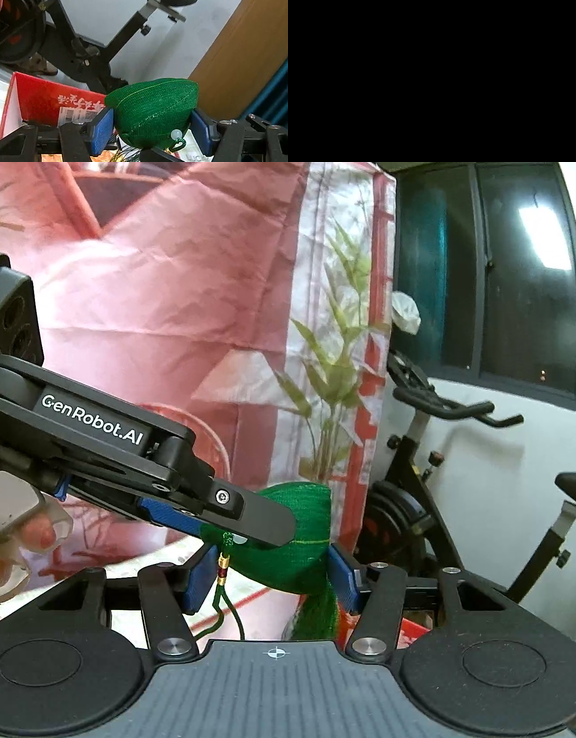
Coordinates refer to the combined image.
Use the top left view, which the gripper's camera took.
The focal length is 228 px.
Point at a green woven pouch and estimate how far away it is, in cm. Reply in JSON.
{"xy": [155, 105], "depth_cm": 13.4}
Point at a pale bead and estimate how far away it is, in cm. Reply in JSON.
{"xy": [176, 133], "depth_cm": 13.7}
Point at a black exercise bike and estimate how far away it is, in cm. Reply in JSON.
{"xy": [58, 11], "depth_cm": 99.4}
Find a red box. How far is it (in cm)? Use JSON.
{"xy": [46, 102], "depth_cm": 39.1}
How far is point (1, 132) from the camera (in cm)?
24.0
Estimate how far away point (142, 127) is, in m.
0.131
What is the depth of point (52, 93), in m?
0.386
